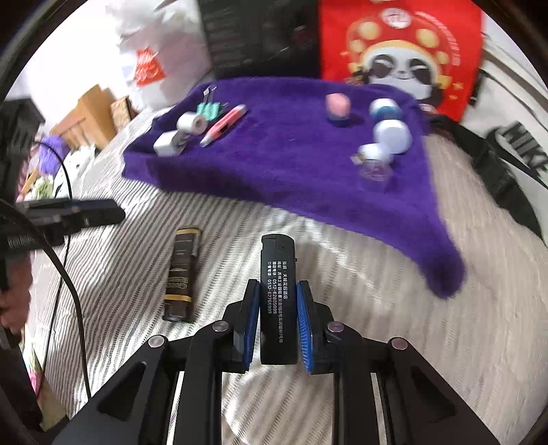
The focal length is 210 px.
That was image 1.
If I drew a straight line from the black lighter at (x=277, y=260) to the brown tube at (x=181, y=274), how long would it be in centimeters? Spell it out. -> Seven centimetres
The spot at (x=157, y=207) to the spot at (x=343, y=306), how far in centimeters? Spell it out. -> Twenty centimetres
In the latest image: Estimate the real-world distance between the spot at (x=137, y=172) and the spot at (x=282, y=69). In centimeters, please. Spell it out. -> Twenty-seven centimetres
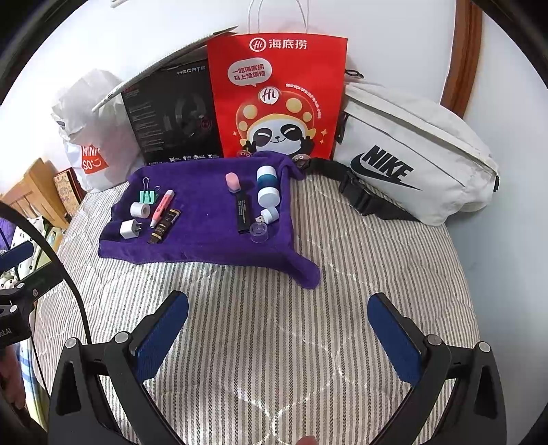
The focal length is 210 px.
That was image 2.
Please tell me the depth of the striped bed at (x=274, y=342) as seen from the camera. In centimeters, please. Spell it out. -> Twenty-three centimetres
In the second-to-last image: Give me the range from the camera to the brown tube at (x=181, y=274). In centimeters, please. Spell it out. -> Fourteen centimetres
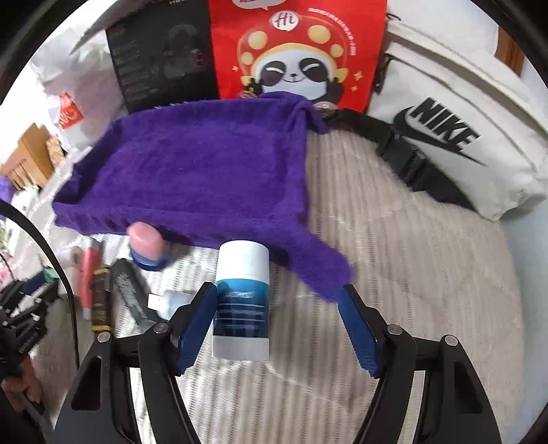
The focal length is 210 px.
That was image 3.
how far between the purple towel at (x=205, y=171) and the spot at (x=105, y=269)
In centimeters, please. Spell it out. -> Fifteen centimetres
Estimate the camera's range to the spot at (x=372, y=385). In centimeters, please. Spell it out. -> Eleven centimetres
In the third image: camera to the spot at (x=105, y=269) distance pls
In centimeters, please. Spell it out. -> Fifteen centimetres
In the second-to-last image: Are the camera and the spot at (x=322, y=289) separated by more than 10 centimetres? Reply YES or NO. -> YES
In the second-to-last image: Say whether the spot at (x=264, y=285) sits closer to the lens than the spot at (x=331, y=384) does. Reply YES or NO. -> NO
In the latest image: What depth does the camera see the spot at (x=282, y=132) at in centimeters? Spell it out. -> Twenty-four centimetres
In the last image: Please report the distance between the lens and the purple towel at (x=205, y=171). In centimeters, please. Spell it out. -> Twenty-two centimetres
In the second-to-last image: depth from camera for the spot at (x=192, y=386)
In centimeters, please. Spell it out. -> Nineteen centimetres
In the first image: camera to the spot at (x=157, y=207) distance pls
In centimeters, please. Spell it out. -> Nineteen centimetres
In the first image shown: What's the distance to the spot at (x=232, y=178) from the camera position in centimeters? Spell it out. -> Sixteen centimetres
